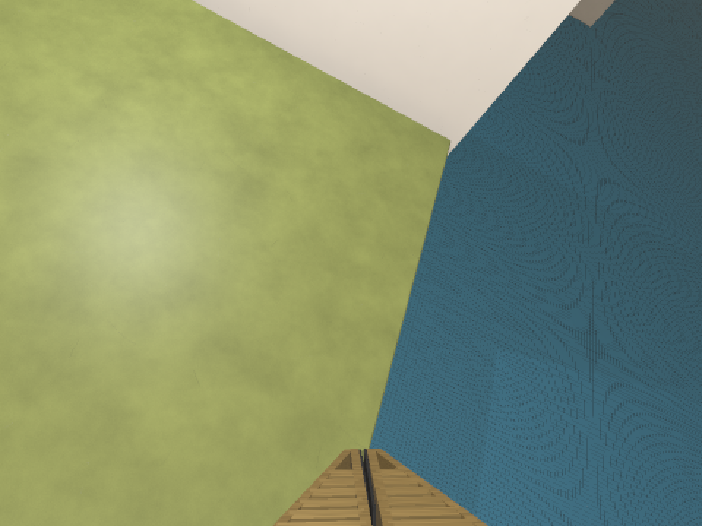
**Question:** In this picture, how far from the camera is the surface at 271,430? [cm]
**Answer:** 40.1 cm

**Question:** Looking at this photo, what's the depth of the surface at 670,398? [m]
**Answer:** 1.559 m

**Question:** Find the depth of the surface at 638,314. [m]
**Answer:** 1.691 m

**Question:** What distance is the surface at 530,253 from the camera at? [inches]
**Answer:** 64.1 in

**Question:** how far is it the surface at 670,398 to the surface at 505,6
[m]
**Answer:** 1.534 m

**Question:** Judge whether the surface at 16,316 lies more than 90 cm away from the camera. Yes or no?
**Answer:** no

